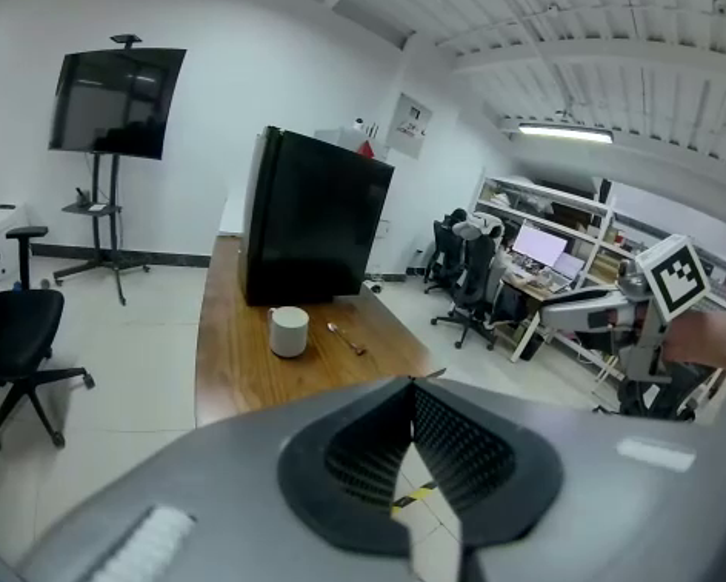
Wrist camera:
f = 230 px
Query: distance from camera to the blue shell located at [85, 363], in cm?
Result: Not visible.
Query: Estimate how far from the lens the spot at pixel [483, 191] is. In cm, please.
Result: 316 centimetres.
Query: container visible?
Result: Yes.
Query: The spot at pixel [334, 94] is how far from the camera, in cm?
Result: 178 centimetres.
